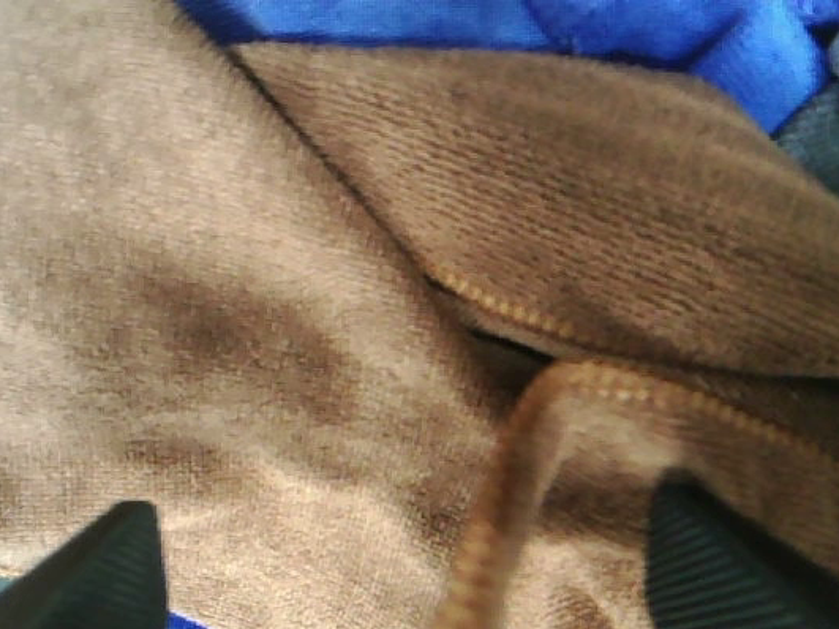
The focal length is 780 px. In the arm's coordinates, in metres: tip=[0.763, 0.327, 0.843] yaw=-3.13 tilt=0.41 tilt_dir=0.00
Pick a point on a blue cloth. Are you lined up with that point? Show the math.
Blue cloth: pixel (757, 48)
Going straight down, the gripper lands at: (454, 468)
Offset right in the picture ≈ 0.039 m
Offset up in the picture ≈ 0.074 m
Picture right, in the arm's axes = (cos(yaw), sin(yaw)) = (cos(-3.13), sin(-3.13)) = (-1.000, -0.012)
Picture up, in the arm's axes = (-sin(yaw), cos(yaw)) = (0.012, -1.000)
Move = offset right × picture right + offset up × picture up = 0.039 × (-1.000, -0.012) + 0.074 × (0.012, -1.000) = (-0.038, -0.074) m
New position = tip + move = (0.763, 0.327) + (-0.038, -0.074) = (0.725, 0.253) m
Distance to move = √((-0.038)² + (-0.074)²) = 0.083 m
Lined up (within 0.02 m)? 0.083 ≥ 0.02, so no
